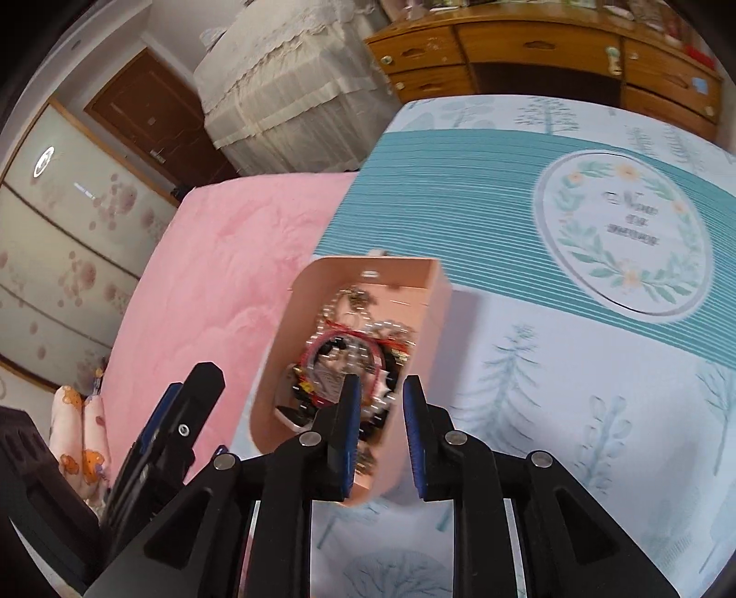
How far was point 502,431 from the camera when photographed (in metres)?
0.17

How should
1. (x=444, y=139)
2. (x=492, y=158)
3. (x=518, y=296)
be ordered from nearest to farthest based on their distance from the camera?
1. (x=518, y=296)
2. (x=492, y=158)
3. (x=444, y=139)

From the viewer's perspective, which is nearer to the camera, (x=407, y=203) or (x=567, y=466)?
(x=567, y=466)

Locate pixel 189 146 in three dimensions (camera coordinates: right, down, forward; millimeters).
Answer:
(-2066, -1830, 2120)

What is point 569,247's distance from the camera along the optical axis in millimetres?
197

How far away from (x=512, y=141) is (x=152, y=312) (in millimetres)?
1364

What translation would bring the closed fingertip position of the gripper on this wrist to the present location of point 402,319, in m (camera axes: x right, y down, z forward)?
(0.019, -0.033, 0.106)

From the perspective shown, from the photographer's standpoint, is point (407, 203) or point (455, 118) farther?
point (455, 118)

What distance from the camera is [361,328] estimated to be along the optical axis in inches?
9.43

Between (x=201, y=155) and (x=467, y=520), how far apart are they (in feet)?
11.44

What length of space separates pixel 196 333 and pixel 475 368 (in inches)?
28.63

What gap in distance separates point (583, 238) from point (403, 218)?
185 mm

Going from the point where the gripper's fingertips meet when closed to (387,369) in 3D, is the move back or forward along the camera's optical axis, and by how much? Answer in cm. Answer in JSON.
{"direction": "forward", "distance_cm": 8.1}

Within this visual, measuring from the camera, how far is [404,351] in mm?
215

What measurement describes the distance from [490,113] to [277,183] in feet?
2.14

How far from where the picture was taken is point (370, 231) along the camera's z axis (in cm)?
30.2

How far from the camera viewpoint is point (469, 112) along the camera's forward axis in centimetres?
32.3

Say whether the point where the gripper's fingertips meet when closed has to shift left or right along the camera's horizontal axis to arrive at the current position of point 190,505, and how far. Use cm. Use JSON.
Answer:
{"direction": "left", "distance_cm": 4.9}

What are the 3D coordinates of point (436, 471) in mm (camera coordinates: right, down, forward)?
(16, 43, 67)

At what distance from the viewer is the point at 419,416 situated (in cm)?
8.8

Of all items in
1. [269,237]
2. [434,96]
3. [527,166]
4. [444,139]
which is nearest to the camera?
[527,166]

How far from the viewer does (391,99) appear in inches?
37.05

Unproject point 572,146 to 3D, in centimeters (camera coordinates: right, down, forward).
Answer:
(22.9, -20.1, 22.9)

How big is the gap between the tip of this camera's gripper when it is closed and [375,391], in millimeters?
74

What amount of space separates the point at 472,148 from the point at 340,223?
0.19 metres

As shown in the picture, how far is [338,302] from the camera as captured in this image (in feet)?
0.88

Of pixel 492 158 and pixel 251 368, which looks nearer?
pixel 492 158
